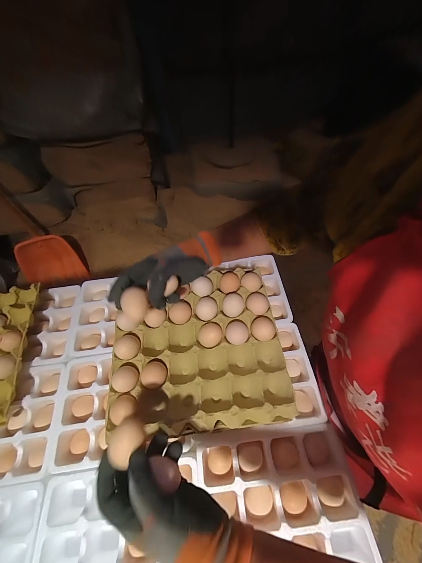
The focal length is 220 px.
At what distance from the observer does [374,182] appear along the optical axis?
0.639 ft

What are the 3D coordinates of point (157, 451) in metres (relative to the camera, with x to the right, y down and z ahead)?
(-0.063, 0.203, 0.265)

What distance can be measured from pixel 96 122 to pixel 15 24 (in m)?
0.384

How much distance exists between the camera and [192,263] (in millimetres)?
338

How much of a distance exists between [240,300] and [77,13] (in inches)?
46.32

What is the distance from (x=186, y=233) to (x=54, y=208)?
92.6 centimetres

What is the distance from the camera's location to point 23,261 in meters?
1.448

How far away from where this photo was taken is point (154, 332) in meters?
0.415

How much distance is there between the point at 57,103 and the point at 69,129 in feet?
0.407

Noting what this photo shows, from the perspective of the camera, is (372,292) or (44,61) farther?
(44,61)

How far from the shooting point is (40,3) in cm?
75.1

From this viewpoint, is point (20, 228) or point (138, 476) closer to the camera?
point (138, 476)

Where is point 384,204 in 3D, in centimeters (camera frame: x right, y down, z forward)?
(14.9, -6.6, 19.1)

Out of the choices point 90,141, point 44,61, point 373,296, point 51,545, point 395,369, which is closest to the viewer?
point 395,369

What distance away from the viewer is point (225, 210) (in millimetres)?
1896

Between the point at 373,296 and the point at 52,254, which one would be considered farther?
the point at 52,254

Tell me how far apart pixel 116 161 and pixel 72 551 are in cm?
160.7

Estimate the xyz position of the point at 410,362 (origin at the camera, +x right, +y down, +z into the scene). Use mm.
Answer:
(162, 65, 180)

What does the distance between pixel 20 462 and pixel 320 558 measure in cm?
47.2

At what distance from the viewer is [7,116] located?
3.357 feet

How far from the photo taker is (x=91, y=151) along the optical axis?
1.299 meters

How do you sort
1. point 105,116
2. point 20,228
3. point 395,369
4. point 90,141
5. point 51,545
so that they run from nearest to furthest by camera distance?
point 395,369
point 51,545
point 105,116
point 90,141
point 20,228

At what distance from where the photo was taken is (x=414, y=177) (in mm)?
168
